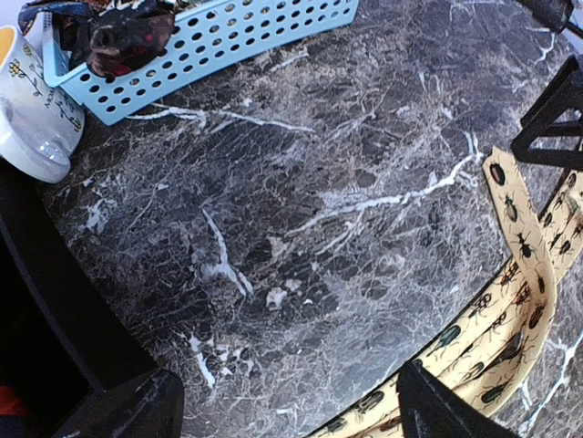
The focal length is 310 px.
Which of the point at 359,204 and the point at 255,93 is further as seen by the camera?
the point at 255,93

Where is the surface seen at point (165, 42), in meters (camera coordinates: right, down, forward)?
(-0.081, -0.122, 0.180)

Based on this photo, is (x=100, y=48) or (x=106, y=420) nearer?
(x=106, y=420)

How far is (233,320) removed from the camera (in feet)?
0.701

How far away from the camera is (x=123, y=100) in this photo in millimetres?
225

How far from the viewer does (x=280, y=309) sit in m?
0.216

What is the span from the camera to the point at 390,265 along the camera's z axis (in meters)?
0.225

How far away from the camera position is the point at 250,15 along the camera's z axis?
212mm

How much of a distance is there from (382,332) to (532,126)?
0.183 meters

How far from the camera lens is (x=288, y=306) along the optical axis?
0.217 m

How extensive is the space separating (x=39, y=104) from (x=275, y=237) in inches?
8.35

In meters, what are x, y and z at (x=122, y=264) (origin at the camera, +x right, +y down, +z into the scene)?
(-0.128, 0.035, 0.224)

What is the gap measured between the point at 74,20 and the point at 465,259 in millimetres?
377

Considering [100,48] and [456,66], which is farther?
[456,66]

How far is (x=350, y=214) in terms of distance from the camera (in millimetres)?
236

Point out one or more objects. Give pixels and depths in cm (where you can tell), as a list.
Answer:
- tan tie (515, 292)
- mug (27, 100): 16.0 cm

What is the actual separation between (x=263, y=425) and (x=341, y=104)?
27.0 centimetres

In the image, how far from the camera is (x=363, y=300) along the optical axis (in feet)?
0.713
